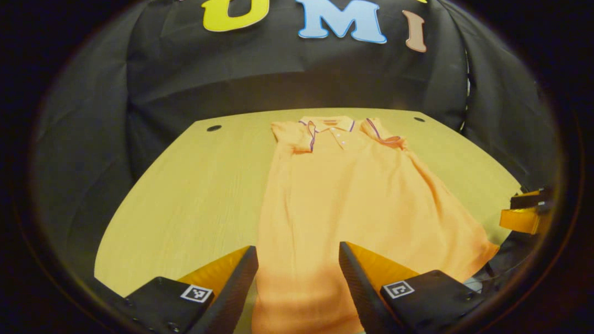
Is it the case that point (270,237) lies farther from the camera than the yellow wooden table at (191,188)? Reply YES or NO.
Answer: NO
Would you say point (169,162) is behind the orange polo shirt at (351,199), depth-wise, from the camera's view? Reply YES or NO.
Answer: YES
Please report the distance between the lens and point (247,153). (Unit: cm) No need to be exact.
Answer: 42 centimeters
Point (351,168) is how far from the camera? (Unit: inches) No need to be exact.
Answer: 14 inches
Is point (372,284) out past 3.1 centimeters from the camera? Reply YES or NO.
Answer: YES
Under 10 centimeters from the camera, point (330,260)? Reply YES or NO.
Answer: NO
